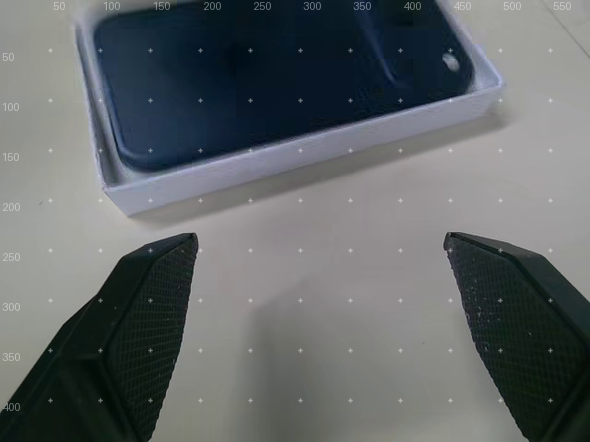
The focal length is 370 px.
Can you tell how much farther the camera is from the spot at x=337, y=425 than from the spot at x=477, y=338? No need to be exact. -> 4 cm
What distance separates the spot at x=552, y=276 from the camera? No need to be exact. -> 7 cm
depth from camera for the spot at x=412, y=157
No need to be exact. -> 18 cm
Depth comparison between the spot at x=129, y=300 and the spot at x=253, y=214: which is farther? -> The spot at x=253, y=214
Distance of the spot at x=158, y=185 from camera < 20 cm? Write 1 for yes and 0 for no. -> 1
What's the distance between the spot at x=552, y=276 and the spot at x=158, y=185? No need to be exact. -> 13 cm
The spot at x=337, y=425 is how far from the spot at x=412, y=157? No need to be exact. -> 12 cm
